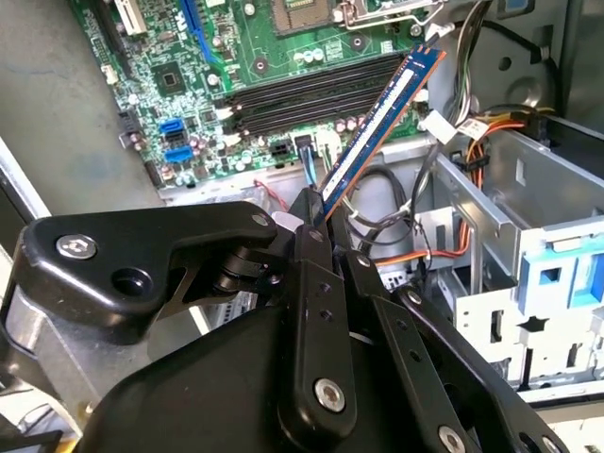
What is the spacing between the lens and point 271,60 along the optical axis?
0.929 feet

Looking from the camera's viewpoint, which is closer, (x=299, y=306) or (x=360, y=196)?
(x=299, y=306)

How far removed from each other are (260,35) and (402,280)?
26.5 centimetres

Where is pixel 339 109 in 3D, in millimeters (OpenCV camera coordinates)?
(30, -93, 296)

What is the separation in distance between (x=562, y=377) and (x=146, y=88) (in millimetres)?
368

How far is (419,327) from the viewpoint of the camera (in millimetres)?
105

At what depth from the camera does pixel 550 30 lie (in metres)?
0.283

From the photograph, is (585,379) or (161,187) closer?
(585,379)

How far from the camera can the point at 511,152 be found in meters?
0.278

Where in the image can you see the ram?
(377, 123)

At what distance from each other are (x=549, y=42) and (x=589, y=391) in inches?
10.09

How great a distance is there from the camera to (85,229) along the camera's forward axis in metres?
0.074

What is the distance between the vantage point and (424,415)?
0.065m

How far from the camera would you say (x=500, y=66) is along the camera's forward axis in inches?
11.61

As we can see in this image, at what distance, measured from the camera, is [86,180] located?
248mm

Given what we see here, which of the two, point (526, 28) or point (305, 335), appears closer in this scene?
point (305, 335)

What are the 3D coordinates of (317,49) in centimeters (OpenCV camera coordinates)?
(1.2, -13.1, 27.7)

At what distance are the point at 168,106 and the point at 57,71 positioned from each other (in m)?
0.078
